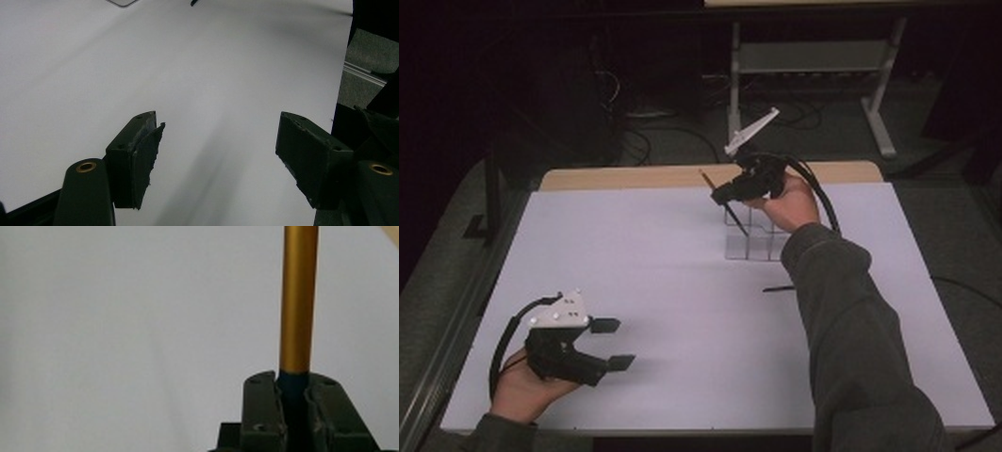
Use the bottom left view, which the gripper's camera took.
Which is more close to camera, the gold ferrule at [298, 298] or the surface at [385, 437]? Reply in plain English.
It's the gold ferrule at [298, 298].
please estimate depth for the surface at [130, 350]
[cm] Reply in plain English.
About 29.2 centimeters.
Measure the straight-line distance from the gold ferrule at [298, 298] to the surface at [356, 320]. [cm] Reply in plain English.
It comes to 20.3 centimeters.
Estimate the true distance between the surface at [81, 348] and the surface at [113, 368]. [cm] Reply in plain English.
I get 3.5 centimeters.
